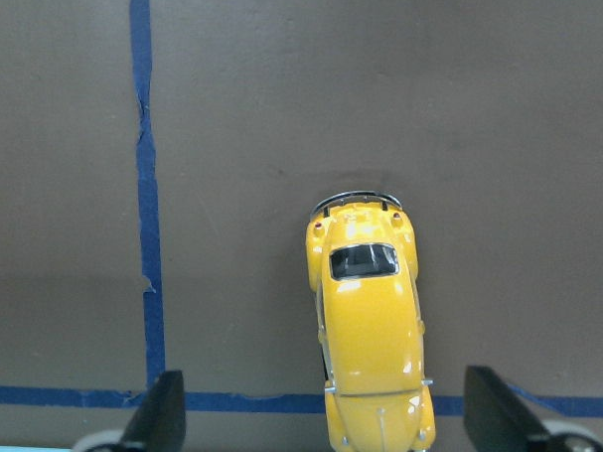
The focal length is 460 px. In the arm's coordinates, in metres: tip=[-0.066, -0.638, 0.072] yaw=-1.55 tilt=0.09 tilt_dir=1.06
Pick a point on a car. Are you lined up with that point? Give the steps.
Car: pixel (361, 237)
Spot straight below the gripper: (322, 351)
Gap right in the picture ≈ 0.016 m
Gap up in the picture ≈ 0.048 m
Picture right, in the arm's axes = (cos(yaw), sin(yaw)) = (cos(-1.55), sin(-1.55)) = (0.021, -1.000)
Picture up, in the arm's axes = (-sin(yaw), cos(yaw)) = (1.000, 0.021)
Move = gap right × picture right + gap up × picture up = 0.016 × (0.021, -1.000) + 0.048 × (1.000, 0.021) = (0.048, -0.015) m
Target = tip + move = (-0.066, -0.638) + (0.048, -0.015) = (-0.018, -0.653) m
Distance to move = √(0.048² + (-0.015)²) = 0.050 m
Lined up (within 0.02 m)? 0.050 ≥ 0.02, so no
